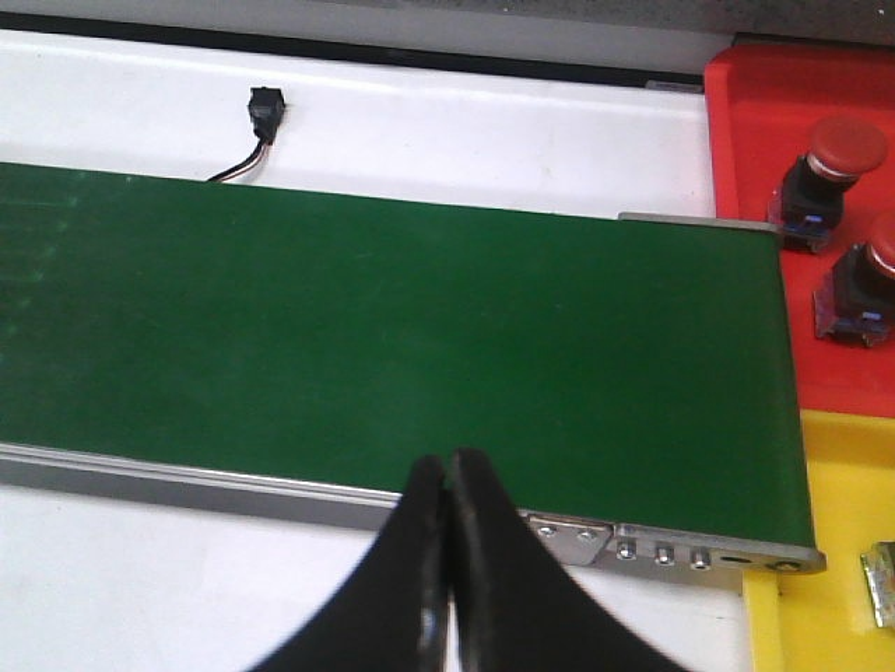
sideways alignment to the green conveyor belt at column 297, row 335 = 2.7 in left
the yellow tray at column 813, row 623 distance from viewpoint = 12.1 in
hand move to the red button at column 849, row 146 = 7.9 in right, then 1.2 in up, then 9.9 in forward
